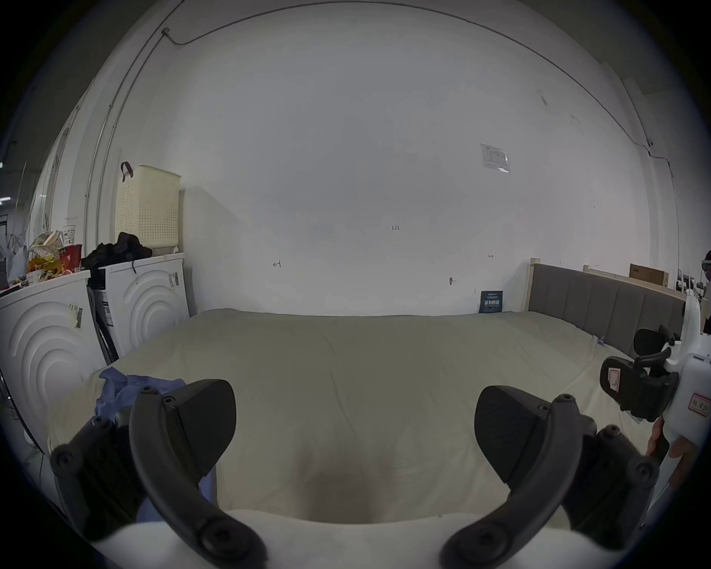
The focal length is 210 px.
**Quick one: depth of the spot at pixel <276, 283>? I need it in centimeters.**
Maybe 113.8 cm.

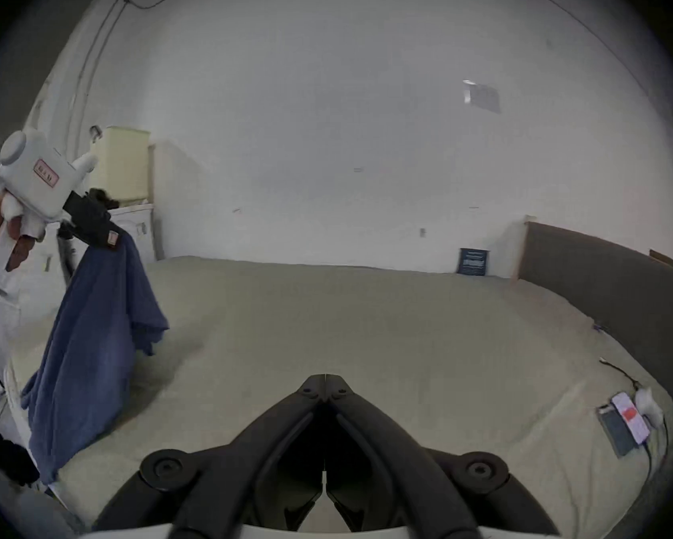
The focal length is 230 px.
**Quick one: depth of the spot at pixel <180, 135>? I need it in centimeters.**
Maybe 103.3 cm.

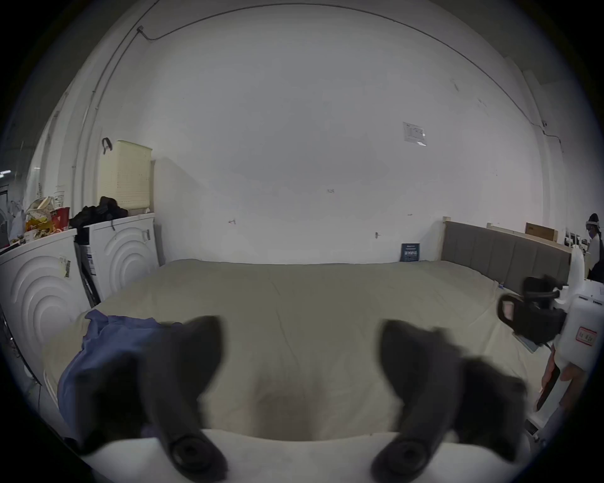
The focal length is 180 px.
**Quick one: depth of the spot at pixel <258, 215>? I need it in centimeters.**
Maybe 110.5 cm.

